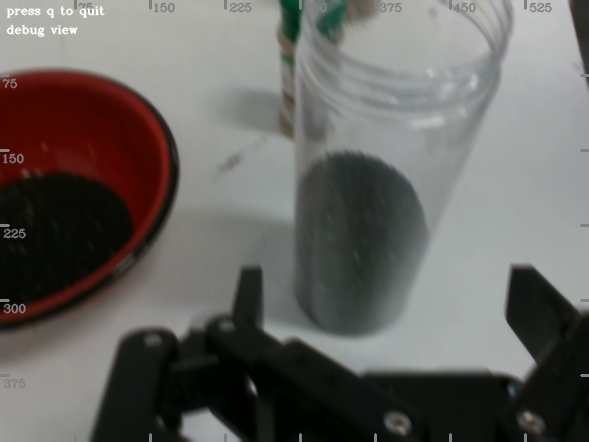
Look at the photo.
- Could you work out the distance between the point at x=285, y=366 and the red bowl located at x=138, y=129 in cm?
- 22.6 centimeters
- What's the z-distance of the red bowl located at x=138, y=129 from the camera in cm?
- 30.6 centimeters
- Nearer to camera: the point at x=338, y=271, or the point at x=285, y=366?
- The point at x=285, y=366
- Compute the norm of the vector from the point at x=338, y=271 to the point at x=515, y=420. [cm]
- 15.0 centimeters
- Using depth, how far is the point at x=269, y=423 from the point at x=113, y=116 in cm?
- 24.1 centimeters
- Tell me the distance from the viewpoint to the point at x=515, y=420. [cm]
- 9.5 centimeters
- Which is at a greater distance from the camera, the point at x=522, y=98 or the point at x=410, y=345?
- The point at x=522, y=98
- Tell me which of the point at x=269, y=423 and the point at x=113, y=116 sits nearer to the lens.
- The point at x=269, y=423
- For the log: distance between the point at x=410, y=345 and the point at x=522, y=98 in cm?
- 20.5 centimeters
